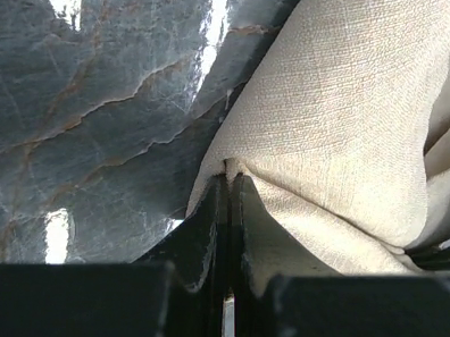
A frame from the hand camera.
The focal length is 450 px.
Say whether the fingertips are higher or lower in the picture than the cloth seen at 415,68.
lower
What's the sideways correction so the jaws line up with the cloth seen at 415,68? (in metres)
0.070 m to the right
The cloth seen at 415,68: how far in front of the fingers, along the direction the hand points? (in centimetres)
4.4 cm
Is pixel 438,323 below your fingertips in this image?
yes
